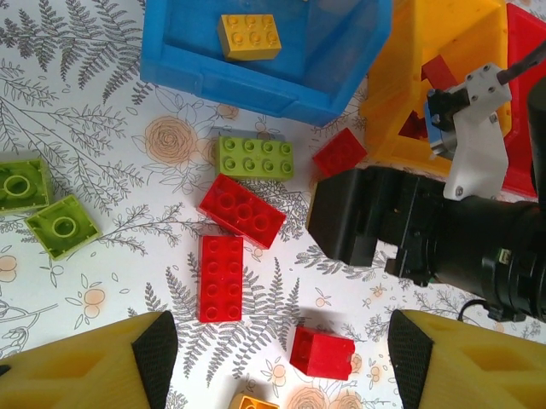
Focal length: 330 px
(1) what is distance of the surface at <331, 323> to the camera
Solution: 29.8cm
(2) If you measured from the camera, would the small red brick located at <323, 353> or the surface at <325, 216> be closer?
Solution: the surface at <325, 216>
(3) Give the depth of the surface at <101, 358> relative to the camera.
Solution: 6.8cm
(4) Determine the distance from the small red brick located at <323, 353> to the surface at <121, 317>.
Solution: 15.4cm
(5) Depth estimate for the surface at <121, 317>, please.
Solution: 23.7cm
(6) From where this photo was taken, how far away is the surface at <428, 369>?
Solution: 7.1cm
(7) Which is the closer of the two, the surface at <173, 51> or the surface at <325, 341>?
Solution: the surface at <173, 51>
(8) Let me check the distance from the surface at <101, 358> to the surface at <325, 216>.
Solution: 17.2cm
